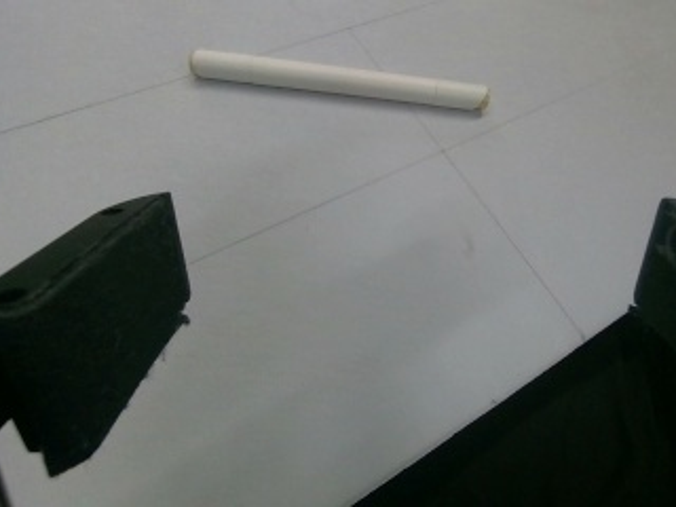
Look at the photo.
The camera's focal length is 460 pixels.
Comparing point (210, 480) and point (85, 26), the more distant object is point (85, 26).
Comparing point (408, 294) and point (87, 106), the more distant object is point (87, 106).
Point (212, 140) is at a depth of two hundred thirteen millimetres.
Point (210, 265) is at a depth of one hundred eighty-seven millimetres.
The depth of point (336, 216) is two hundred one millimetres.
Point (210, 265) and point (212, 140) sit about sixty-two millimetres from each other.
